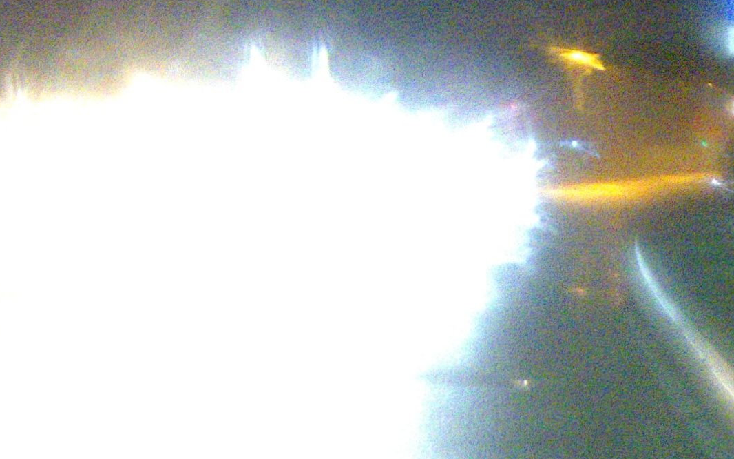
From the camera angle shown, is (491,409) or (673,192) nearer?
(491,409)

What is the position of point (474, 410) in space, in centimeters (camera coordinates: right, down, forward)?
(63, 104, 1376)

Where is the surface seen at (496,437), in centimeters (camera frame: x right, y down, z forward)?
(68, 108, 1236)

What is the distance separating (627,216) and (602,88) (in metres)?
1.42

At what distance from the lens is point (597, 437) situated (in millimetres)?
12428

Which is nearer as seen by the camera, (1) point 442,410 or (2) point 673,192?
(1) point 442,410

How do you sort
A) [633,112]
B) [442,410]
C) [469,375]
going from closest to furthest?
[442,410], [469,375], [633,112]

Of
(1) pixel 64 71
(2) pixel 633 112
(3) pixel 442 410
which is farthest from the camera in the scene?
(1) pixel 64 71

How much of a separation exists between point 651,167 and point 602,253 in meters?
1.07

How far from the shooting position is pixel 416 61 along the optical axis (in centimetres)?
7702

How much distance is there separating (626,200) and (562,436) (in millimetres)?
13496

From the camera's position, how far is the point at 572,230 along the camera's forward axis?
2587 centimetres

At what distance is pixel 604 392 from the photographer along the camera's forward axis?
1460cm

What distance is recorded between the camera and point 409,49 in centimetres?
7707

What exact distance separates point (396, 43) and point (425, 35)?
1.67 m

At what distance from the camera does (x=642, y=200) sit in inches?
1015

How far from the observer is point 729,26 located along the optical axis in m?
25.5

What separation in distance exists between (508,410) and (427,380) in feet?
4.63

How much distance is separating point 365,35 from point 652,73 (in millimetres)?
53492

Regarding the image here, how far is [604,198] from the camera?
25.8 m

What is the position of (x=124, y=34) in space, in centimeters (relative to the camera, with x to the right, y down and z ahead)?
(-772, -617, 7550)

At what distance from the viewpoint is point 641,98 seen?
25778 millimetres
